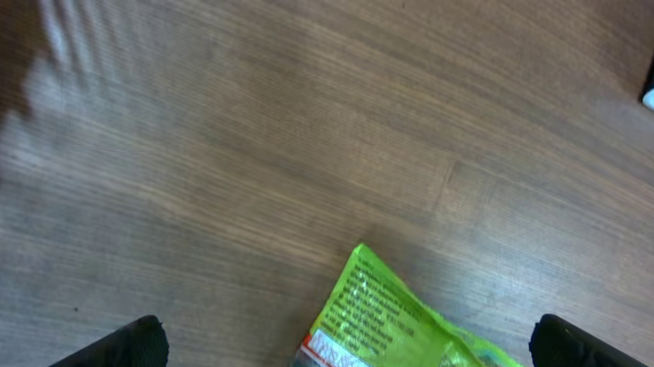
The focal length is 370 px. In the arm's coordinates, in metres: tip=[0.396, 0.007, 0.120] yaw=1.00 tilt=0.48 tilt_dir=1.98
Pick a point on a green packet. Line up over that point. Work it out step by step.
Green packet: at (397, 356)
Going straight down, the gripper lands at: (287, 247)
Error right in the image ≈ 0.058 m
Error up in the image ≈ -0.059 m
Image right, in the arm's axes = (cos(yaw), sin(yaw)) = (cos(1.00), sin(1.00)) = (0.540, 0.841)
Image up, in the arm's axes = (-sin(yaw), cos(yaw)) = (-0.841, 0.540)
Move = error right · image right + error up · image up = 0.058 · (0.540, 0.841) + (-0.059) · (-0.841, 0.540) = (0.081, 0.017) m
Goal = tip + move = (0.396, 0.007) + (0.081, 0.017) = (0.477, 0.024) m
Distance to move = √(0.081² + 0.017²) = 0.083 m
Lined up to begin with (within 0.02 m)? 0.083 ≥ 0.02, so no
